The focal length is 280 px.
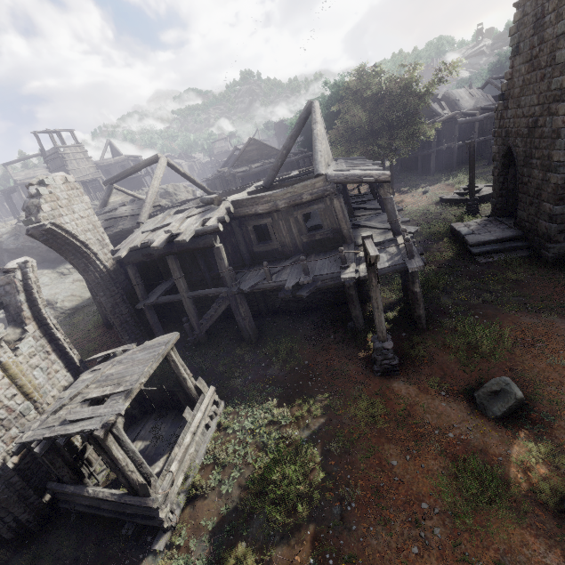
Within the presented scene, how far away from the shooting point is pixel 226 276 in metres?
11.7

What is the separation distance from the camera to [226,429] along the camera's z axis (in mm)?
9000

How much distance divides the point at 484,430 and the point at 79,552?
1021 centimetres

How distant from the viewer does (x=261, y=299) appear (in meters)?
14.3

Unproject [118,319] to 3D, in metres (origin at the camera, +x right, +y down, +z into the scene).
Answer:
(-7.67, 1.75, 13.36)

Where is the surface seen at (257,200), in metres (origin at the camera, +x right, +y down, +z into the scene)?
(-1.09, -3.60, 12.50)

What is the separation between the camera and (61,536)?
7133 millimetres

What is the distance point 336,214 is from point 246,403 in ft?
26.6

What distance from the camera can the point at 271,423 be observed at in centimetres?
870

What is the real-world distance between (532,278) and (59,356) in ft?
61.0

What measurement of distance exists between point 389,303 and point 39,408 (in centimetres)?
1302

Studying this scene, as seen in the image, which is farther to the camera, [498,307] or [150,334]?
[150,334]

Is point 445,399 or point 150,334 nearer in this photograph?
point 445,399

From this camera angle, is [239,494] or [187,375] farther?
[187,375]

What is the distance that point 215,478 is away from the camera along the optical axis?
302 inches

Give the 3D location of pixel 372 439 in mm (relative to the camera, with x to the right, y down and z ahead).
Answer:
(2429, 4220, 7691)

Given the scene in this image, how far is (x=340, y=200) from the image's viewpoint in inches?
460

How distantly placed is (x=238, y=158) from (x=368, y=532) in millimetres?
40584

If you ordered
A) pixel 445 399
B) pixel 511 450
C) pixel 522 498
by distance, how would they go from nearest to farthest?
pixel 522 498, pixel 511 450, pixel 445 399

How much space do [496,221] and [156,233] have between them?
1824 centimetres

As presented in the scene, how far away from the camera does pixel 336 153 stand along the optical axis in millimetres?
25558

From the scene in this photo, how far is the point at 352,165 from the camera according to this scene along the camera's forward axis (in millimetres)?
14936

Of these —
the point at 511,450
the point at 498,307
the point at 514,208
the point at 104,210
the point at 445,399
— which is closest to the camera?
the point at 511,450
